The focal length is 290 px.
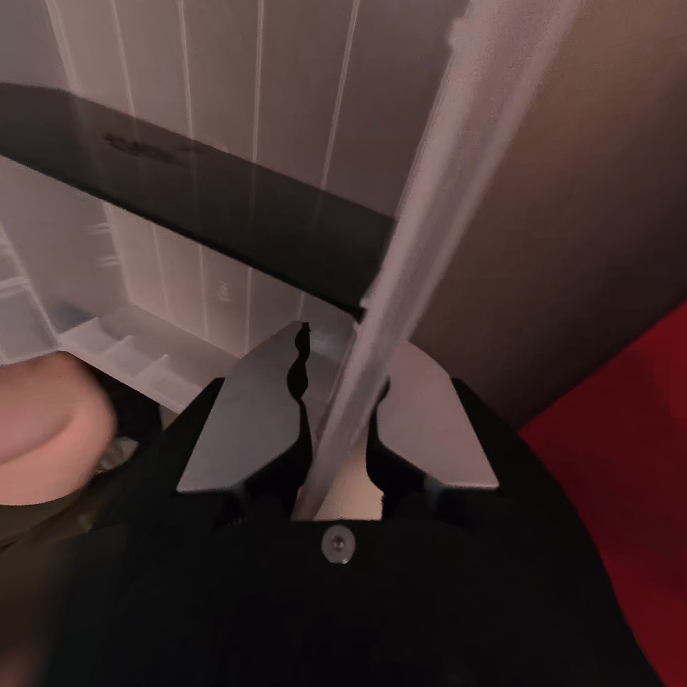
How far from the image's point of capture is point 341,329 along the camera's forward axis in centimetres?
16.2

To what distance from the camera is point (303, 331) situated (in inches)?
4.89

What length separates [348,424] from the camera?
0.249ft

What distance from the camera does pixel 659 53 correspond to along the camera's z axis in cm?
7.5

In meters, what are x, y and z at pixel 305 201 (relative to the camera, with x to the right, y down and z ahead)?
(-0.015, -0.055, 0.112)

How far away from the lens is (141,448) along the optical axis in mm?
357

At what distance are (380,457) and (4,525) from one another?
434mm

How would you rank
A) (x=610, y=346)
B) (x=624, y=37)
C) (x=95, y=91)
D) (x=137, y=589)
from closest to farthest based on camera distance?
(x=137, y=589), (x=624, y=37), (x=610, y=346), (x=95, y=91)

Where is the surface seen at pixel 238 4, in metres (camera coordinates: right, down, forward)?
(-0.037, -0.121, 0.103)

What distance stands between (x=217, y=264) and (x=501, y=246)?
0.149m

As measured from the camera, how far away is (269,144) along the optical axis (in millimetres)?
125

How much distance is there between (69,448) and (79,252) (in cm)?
22.5

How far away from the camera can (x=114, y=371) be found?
19.4 centimetres

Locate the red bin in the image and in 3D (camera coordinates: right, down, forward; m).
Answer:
(613, 446), at (0.086, 0.033, 0.092)

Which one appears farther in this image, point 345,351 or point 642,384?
point 345,351

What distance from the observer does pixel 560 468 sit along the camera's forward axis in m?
0.108

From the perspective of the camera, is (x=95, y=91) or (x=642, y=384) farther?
(x=95, y=91)

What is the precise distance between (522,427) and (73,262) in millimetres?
285
